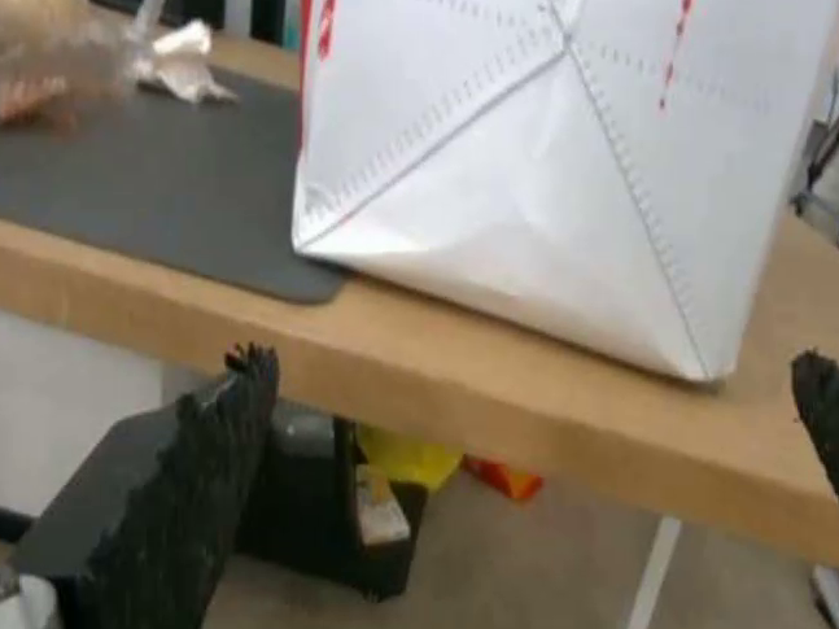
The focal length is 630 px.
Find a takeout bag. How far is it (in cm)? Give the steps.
Location: (562, 94)
Edges: (302, 123), (800, 142)
Size in the image = sqrt((800 - 302)**2 + (142 - 123)**2) = 498 px
True size ~ 21.6 cm
Distance = focal length * true size / size in the image = 630 * 21.6 / 498 = 27.3 cm
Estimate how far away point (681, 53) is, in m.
0.251
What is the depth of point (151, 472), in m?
0.084
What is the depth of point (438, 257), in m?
0.282
